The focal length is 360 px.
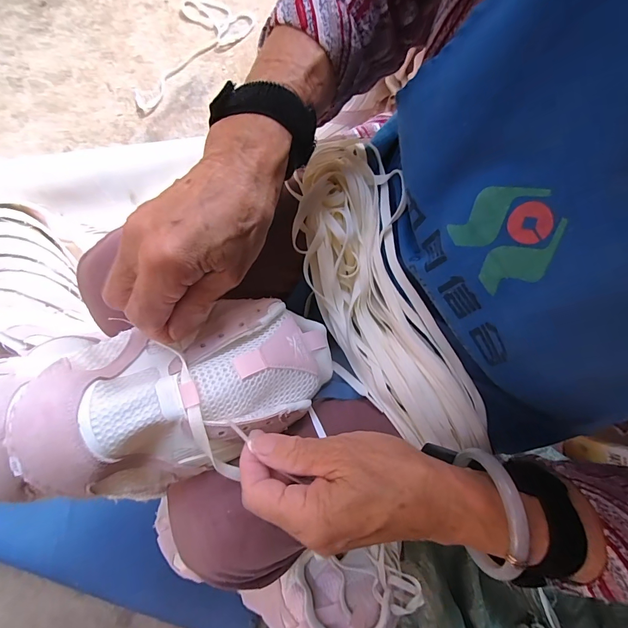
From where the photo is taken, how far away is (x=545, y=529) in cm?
18.2

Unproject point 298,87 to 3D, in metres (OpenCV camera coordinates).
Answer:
(-0.009, -0.130, 0.207)

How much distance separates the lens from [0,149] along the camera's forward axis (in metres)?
0.80

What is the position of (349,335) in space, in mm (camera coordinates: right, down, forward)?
(32, 20, 318)

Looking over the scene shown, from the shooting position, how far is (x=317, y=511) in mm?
183

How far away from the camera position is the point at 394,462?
18.7 centimetres

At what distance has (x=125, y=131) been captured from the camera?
2.647ft

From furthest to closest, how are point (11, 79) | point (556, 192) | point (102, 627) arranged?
1. point (11, 79)
2. point (102, 627)
3. point (556, 192)

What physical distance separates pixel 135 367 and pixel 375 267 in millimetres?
203

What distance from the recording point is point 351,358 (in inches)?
12.55

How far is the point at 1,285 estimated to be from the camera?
1.842 ft

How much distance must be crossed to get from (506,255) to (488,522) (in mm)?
158

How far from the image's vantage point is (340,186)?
0.31m

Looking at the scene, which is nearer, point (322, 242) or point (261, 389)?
point (261, 389)

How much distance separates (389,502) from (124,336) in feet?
0.66

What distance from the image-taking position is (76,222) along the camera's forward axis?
29.26 inches

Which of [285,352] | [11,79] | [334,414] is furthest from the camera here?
[11,79]

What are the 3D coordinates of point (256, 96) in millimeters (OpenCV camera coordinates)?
(-32, -121, 201)

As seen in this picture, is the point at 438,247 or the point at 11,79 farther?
the point at 11,79

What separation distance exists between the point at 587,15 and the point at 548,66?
0.070ft

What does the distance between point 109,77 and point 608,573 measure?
1.14m

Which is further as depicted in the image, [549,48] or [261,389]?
[261,389]

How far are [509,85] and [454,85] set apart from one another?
34mm
